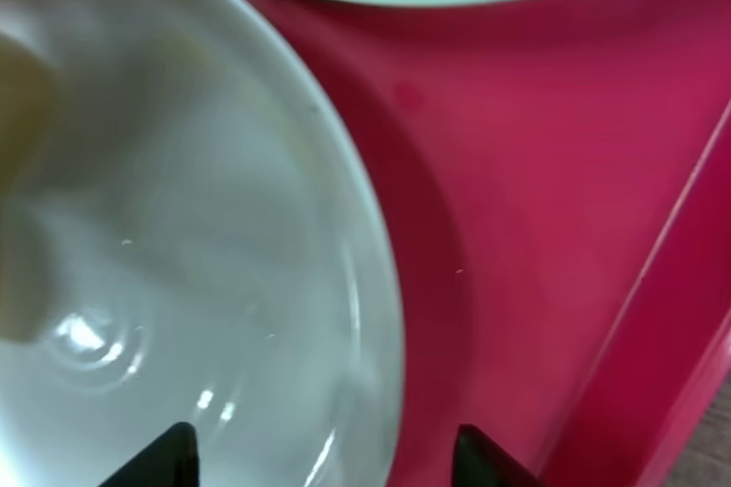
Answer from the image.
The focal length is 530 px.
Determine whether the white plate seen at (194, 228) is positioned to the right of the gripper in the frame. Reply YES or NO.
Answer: NO
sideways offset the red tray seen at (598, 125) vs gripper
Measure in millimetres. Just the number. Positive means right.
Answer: +54
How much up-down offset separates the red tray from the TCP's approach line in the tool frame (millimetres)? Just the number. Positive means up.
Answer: +52
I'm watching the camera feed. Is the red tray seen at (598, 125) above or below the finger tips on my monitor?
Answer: above
